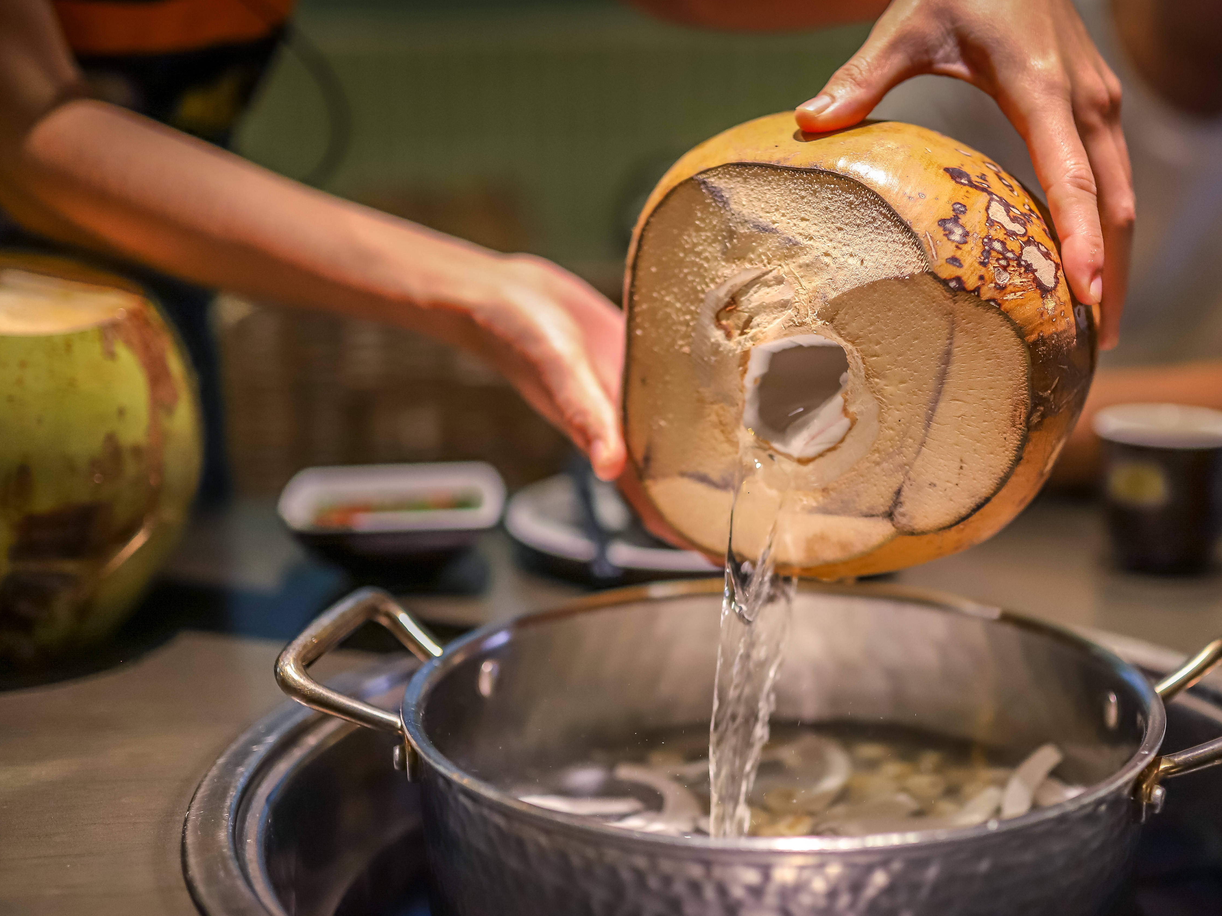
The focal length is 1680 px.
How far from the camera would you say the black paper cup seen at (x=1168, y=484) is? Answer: Estimated at 0.806m.
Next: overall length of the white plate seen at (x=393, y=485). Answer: Probably 0.117m.
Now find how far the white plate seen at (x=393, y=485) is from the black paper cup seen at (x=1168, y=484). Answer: Straight line: 0.396m.
